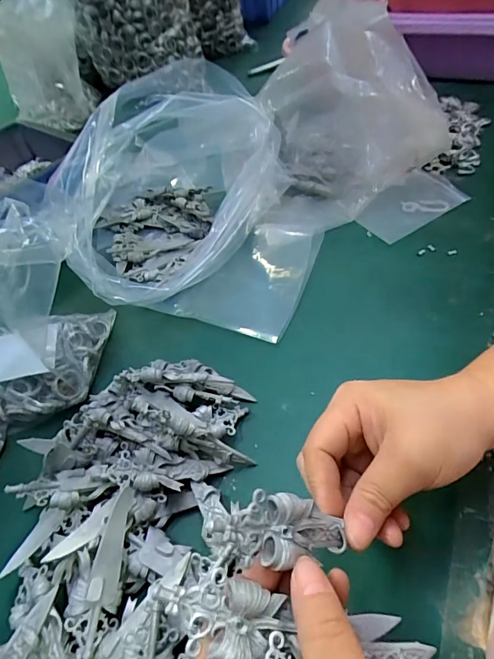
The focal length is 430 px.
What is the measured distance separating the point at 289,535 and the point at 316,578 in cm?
1.9

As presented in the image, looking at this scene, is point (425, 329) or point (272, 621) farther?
point (425, 329)

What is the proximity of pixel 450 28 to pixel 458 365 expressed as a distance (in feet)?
1.696

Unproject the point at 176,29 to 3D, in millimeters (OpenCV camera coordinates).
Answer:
(-117, -496, 705)

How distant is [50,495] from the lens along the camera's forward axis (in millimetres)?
282

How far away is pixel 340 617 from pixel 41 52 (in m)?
0.810

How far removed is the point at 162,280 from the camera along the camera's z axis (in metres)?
0.456

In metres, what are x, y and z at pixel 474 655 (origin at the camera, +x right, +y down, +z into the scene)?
(0.126, 0.180, 0.236)

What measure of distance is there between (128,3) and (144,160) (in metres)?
0.398

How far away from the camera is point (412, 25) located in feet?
2.007

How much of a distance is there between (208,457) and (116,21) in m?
0.701

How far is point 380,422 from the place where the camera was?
0.740 ft

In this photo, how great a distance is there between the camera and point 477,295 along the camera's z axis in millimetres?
401

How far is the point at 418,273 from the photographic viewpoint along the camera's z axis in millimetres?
430

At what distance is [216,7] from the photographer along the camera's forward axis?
0.817 m

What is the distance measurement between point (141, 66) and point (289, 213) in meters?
0.435

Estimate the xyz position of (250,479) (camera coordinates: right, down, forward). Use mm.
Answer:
(2, 112, 319)

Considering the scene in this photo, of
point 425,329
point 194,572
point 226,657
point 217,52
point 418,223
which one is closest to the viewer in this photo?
point 226,657

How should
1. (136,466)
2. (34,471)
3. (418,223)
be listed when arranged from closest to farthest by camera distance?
(136,466) < (34,471) < (418,223)

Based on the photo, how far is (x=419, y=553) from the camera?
0.900 ft

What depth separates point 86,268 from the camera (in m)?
0.385

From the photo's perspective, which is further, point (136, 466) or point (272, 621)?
point (136, 466)

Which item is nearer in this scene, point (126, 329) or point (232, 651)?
point (232, 651)
